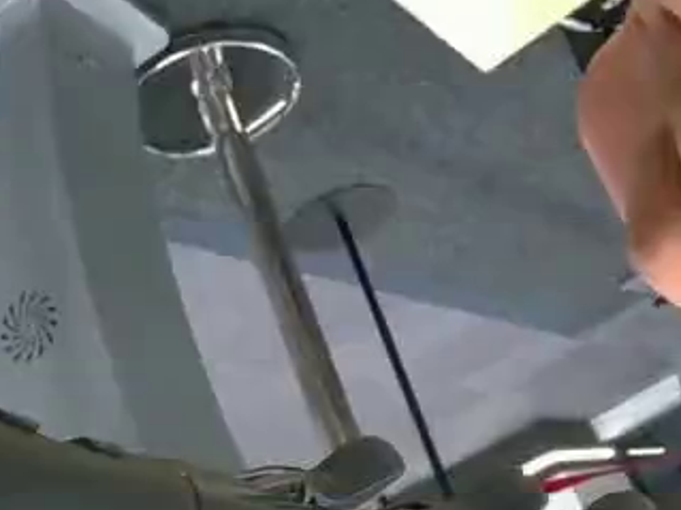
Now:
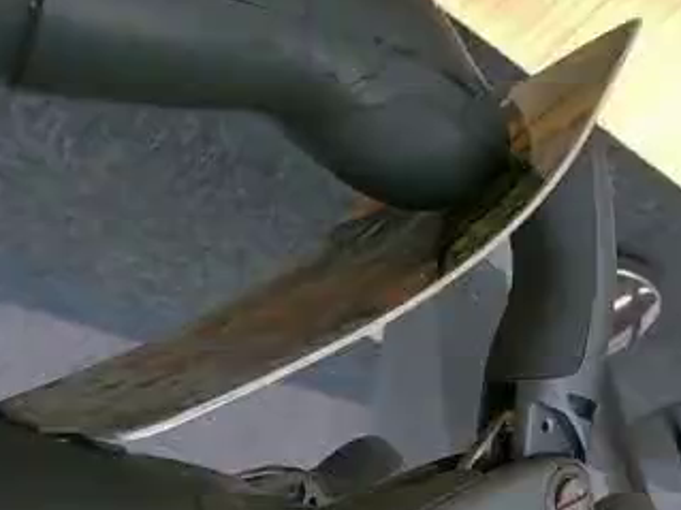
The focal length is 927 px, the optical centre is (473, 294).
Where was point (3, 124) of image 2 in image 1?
out of view
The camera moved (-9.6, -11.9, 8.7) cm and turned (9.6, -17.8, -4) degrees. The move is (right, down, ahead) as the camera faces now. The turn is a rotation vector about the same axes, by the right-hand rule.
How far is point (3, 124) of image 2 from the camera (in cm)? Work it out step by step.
Same point in image 1: out of view, so can't triangulate
Depth by eye ≈ 112.1 cm
